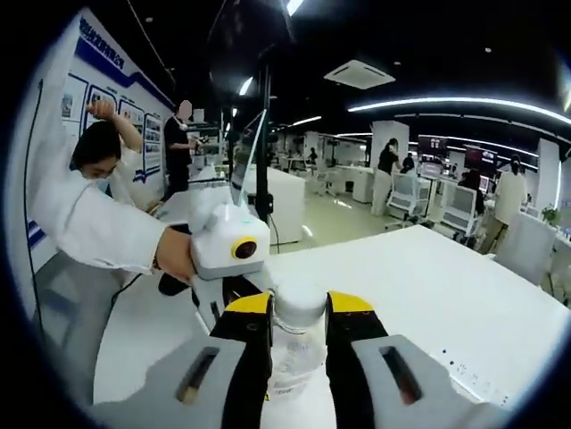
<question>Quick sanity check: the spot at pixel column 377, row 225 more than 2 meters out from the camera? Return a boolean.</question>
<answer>True</answer>
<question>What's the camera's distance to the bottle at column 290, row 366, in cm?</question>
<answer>21 centimeters</answer>
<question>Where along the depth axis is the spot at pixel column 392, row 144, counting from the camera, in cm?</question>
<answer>286 centimeters</answer>
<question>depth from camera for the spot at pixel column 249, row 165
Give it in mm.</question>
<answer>393 millimeters</answer>
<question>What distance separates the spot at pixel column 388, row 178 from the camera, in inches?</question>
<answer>120 inches</answer>
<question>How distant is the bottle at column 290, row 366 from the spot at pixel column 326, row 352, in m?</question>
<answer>0.06 meters</answer>
